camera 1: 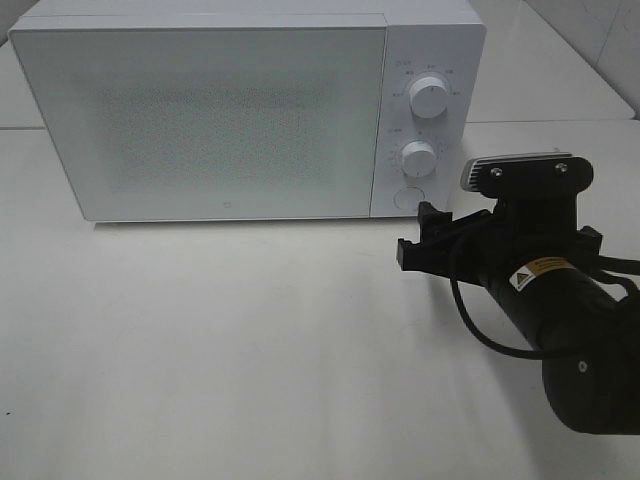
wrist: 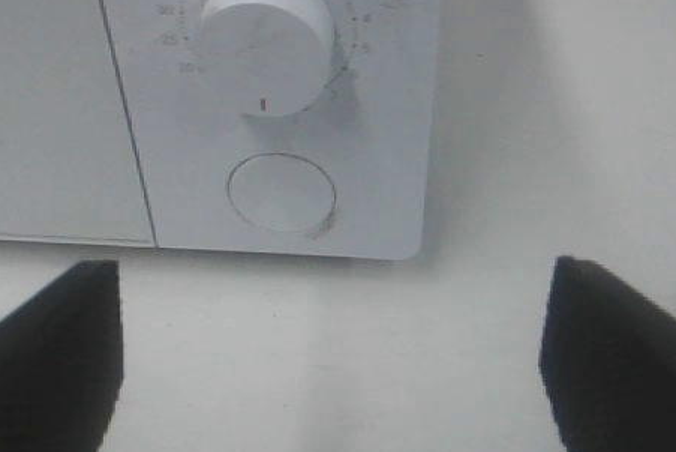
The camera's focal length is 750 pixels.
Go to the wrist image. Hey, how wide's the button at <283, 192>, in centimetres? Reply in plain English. About 3.6 centimeters across.
